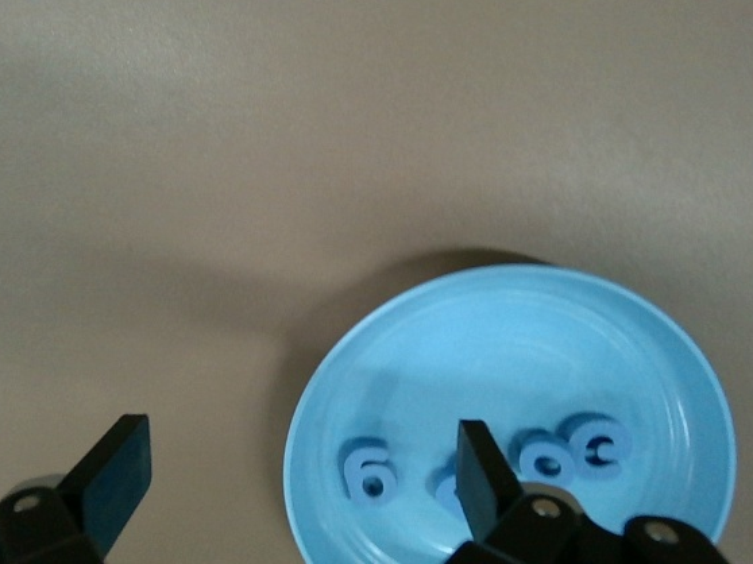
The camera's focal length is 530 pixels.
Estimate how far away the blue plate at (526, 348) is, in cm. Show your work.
Physical size ≈ 18.4 cm
Edge pixels: (290, 430), (722, 392)
Size in pixels = √((722 − 290)² + (430 − 392)²) = 434 px
Distance from the camera = focal length × physical size / size in pixels = 530 × 18.4 / 434 = 22.5 cm
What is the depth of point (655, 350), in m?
0.234
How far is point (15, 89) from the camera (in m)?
0.231
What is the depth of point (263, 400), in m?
0.255
